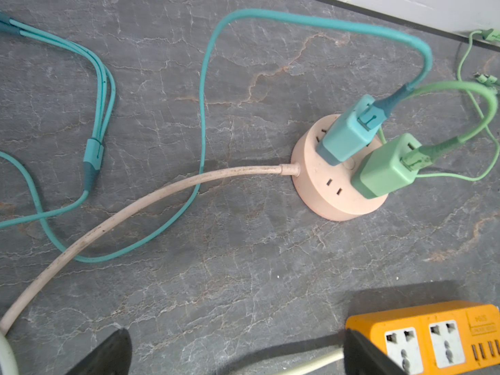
**Question:** After a quarter turn to the right, which edge would the round pink socket hub at [338, 199] be closer to, the top or bottom?
**Answer:** Bottom

**Question:** If you counted objects on each side of the photo's vertical midline, which side's count, left or right, would include the round pink socket hub at [338, 199]?
**Answer:** Right

**Question:** If the gripper's shell got scuffed by the orange power strip at [427, 341], which side, left or right in the camera's view, would the scuff most likely be on?
**Answer:** Right

